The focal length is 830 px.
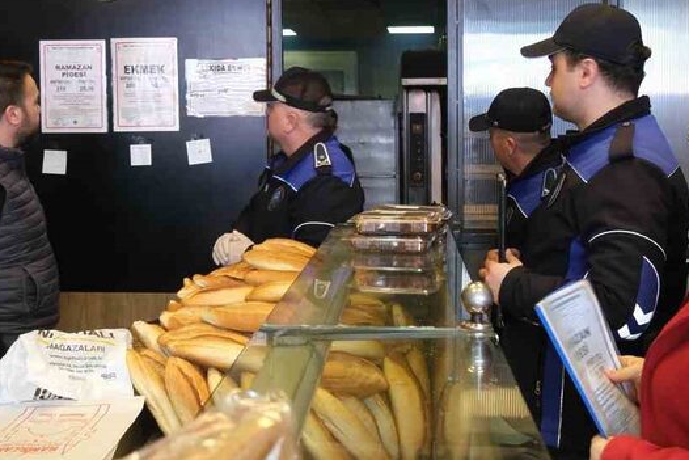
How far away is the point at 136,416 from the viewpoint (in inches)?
62.4

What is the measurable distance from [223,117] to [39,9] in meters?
1.03

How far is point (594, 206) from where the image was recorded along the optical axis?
6.59 ft

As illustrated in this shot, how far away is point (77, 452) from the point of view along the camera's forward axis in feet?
4.79

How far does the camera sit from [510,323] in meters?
2.62

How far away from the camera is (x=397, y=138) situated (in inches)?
196

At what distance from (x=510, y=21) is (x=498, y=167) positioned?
0.70 meters

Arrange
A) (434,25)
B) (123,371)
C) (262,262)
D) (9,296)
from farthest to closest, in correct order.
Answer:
(434,25) > (9,296) > (262,262) > (123,371)

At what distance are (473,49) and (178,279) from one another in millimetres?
1818

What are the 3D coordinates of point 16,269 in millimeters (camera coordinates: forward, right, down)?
(2988, -1175, 138)

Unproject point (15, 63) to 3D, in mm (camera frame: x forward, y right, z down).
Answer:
(3023, -1213, -614)

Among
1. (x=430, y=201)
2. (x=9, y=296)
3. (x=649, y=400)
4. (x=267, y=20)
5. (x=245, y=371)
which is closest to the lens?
(x=245, y=371)

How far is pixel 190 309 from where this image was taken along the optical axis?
1.85m

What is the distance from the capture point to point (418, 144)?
4943 millimetres

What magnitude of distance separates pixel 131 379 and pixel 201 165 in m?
2.41

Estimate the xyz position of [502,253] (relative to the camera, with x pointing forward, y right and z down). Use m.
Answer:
(2.31, 0.44, 0.06)

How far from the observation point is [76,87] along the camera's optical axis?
397 cm

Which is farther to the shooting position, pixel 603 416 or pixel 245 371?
pixel 603 416

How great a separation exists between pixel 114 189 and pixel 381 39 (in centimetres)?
1094

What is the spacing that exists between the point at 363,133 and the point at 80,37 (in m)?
1.82

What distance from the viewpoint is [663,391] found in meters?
1.33

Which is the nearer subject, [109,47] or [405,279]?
[405,279]
